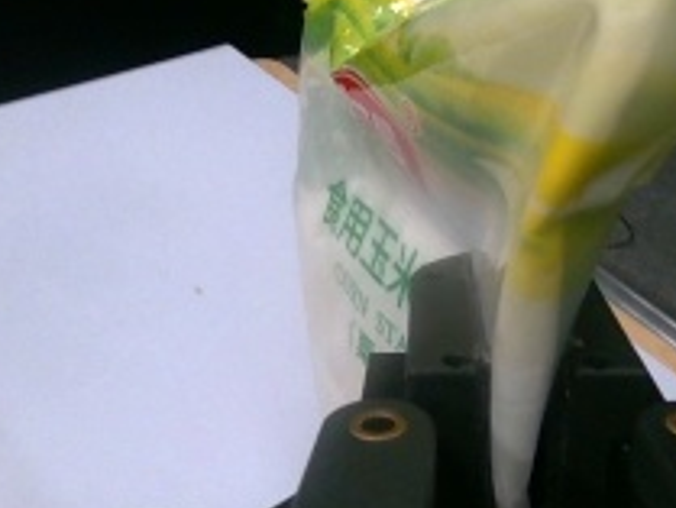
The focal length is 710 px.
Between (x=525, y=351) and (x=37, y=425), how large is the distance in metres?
0.386

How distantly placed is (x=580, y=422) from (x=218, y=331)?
1.285ft

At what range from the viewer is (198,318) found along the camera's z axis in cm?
46.0

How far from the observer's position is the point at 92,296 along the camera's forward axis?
1.565 feet

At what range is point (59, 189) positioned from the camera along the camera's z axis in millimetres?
562

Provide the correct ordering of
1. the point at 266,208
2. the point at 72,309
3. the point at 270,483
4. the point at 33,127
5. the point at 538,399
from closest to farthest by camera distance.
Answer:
the point at 538,399 < the point at 270,483 < the point at 72,309 < the point at 266,208 < the point at 33,127

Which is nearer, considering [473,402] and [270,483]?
[473,402]

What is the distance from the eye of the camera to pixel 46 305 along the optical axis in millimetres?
470

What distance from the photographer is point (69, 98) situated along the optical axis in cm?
66.2

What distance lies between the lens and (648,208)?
162.9 cm

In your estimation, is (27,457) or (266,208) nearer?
(27,457)

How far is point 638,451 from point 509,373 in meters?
0.015

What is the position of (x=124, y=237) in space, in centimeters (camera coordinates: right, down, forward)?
(-14.8, -1.1, 51.9)

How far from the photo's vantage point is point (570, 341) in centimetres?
7.9

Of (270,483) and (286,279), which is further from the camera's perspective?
(286,279)

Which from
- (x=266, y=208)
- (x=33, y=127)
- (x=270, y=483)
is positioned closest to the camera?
(x=270, y=483)

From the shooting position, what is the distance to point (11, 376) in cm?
42.6

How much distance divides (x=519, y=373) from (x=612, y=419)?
13 mm

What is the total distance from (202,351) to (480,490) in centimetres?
37.6

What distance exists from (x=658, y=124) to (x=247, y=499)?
0.344 meters

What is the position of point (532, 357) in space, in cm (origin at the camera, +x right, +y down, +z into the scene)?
(2.0, 1.1, 7.1)

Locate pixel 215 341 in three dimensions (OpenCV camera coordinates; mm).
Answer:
(-74, 54, 446)

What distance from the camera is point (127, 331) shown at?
0.453m
